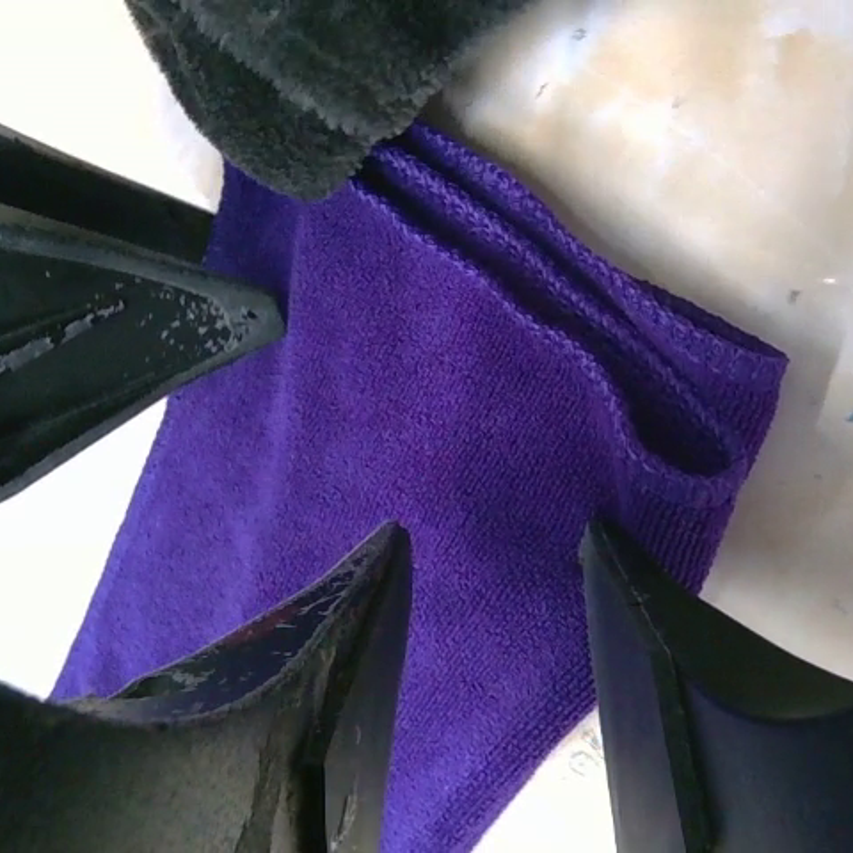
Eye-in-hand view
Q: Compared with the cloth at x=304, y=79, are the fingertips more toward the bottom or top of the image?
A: Bottom
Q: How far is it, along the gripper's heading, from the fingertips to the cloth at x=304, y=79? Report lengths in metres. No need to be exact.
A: 0.05m
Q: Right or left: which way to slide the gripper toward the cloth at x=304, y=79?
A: Left
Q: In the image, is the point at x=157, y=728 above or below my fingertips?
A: Below
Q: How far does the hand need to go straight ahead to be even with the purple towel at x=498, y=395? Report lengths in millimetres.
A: 24mm
